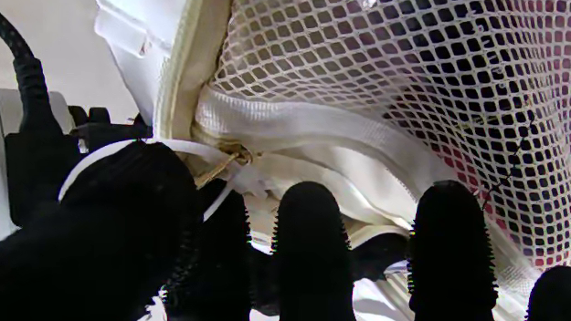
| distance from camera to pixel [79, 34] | 78.1 centimeters |
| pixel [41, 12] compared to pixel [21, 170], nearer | Pixel [21, 170] |
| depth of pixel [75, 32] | 78.5 centimeters |
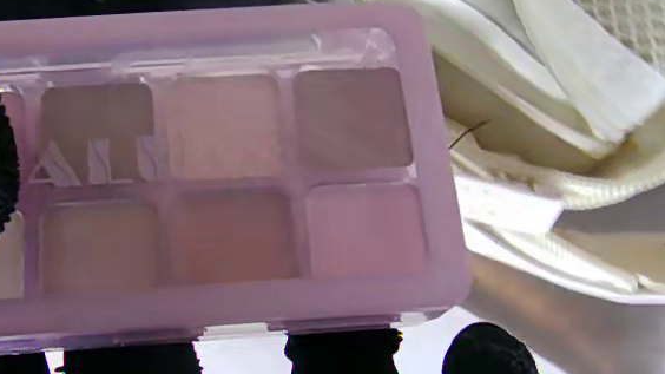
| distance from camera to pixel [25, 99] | 10.7 centimeters |
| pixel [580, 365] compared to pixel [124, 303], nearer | Pixel [124, 303] |
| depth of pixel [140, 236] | 10.3 centimeters |
